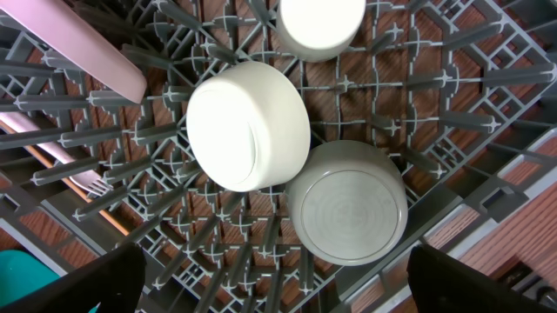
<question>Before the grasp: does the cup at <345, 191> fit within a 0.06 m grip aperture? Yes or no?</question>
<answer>no</answer>
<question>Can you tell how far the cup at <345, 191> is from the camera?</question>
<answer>The cup at <345, 191> has a depth from the camera of 0.239 m.</answer>
